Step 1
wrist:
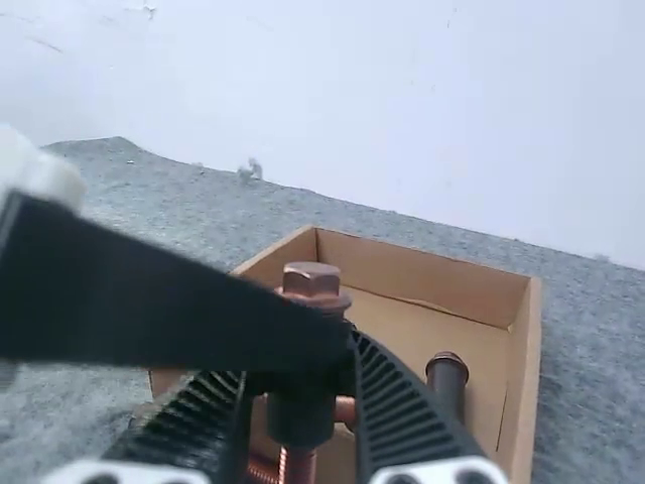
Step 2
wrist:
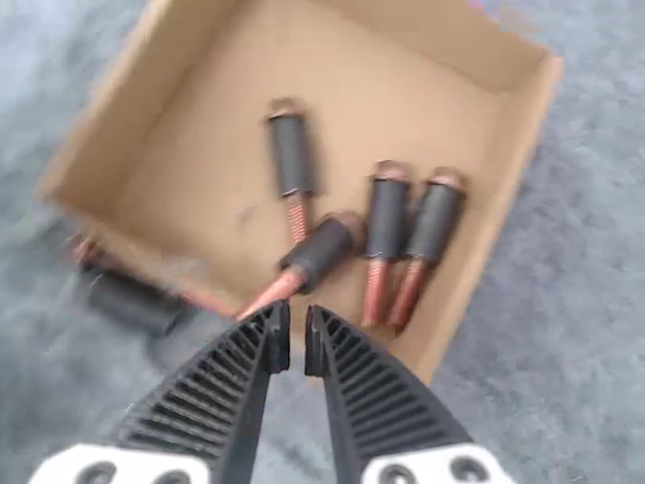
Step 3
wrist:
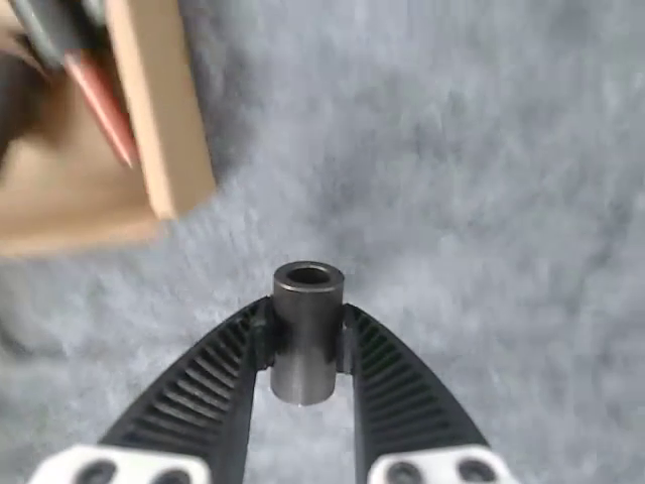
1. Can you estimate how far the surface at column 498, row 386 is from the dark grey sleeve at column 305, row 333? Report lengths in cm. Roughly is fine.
~8 cm
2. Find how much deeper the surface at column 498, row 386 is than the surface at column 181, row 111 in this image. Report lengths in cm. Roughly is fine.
~2 cm
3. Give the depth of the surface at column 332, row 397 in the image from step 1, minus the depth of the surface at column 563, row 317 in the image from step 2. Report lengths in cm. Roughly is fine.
-10 cm
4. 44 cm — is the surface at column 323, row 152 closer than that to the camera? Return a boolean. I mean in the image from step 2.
true
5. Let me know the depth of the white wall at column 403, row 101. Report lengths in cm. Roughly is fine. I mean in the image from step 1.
~42 cm
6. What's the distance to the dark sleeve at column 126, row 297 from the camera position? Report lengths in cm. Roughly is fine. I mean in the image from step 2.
~19 cm
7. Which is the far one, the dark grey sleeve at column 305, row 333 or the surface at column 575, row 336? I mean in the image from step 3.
the surface at column 575, row 336
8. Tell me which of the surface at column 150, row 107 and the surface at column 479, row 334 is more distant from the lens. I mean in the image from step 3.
the surface at column 479, row 334
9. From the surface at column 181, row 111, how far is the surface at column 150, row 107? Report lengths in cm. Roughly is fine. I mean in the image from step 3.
~2 cm
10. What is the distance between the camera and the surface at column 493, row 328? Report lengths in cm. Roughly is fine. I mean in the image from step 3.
~15 cm
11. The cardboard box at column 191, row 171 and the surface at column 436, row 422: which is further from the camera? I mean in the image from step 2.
the cardboard box at column 191, row 171
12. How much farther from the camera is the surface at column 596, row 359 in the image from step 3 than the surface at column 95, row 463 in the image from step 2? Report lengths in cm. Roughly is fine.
8 cm
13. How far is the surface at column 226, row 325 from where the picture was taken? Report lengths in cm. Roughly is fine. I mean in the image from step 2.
~20 cm
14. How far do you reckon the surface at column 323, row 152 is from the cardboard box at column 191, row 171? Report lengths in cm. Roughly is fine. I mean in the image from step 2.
~6 cm
